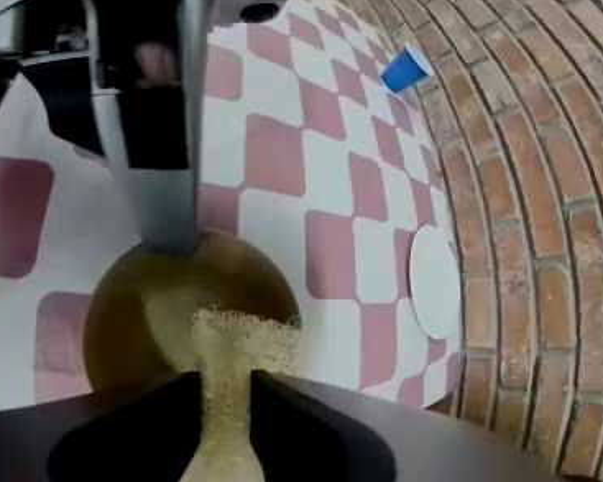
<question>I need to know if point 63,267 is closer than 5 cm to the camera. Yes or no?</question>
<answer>No.</answer>
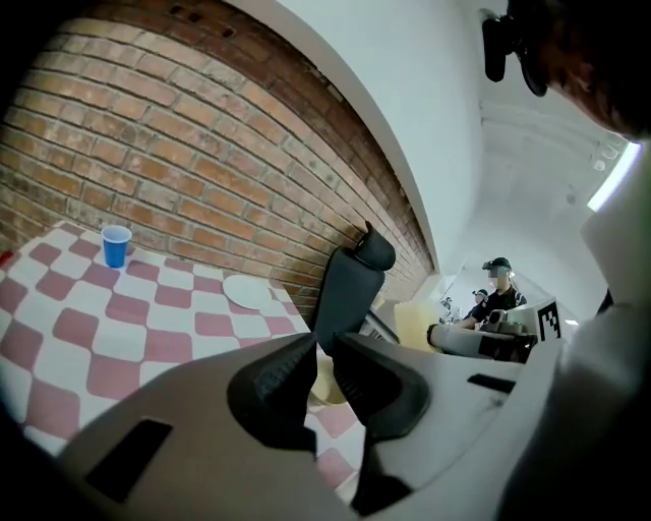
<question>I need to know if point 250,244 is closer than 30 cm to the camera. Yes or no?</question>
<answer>No.</answer>
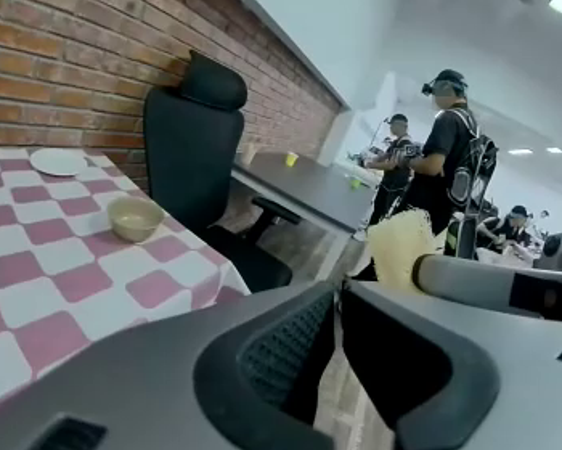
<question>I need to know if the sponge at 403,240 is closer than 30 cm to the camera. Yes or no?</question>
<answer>Yes.</answer>
